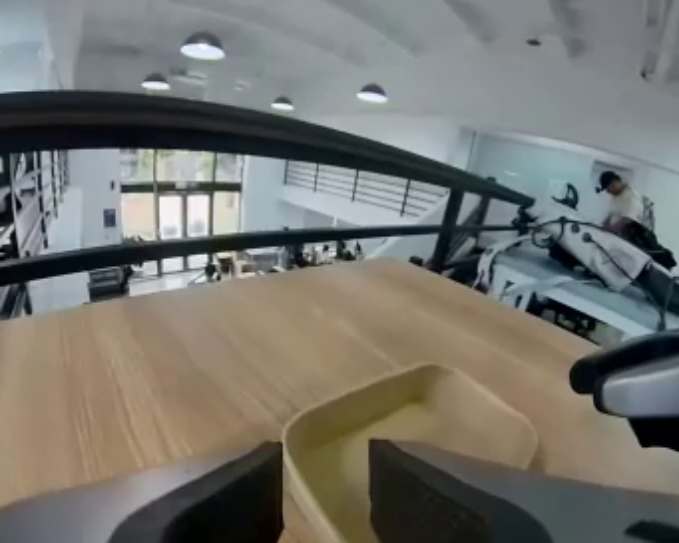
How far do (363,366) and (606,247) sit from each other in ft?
3.435

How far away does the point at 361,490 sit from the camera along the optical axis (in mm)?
171

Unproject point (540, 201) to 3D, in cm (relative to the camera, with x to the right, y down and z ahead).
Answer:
(74.8, -26.8, 100.7)

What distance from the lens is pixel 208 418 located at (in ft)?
0.675

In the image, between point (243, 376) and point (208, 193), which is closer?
point (243, 376)

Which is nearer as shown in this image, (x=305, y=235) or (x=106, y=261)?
(x=106, y=261)

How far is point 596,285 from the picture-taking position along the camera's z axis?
2.967 ft

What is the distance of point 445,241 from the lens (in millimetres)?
1216

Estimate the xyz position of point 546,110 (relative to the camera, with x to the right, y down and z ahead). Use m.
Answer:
(3.377, -2.684, 4.139)

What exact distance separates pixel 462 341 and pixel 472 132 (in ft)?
20.595

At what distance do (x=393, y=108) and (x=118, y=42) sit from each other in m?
5.444

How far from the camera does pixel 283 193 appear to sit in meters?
7.306

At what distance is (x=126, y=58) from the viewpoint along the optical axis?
447.1 cm

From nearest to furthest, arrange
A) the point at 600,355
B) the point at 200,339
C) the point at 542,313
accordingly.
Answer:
the point at 600,355 → the point at 200,339 → the point at 542,313

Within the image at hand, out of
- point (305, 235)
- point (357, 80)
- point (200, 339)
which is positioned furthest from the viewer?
point (357, 80)

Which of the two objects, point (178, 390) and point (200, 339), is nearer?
point (178, 390)

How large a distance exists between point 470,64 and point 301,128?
227.84 inches

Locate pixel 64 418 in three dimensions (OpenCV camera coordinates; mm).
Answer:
(-210, 109, 165)

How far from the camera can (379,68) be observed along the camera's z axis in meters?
5.618

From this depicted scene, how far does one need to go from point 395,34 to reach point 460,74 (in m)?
1.348

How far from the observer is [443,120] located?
5349 millimetres

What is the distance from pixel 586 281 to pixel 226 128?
1.187 m

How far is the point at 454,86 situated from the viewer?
4.926 m
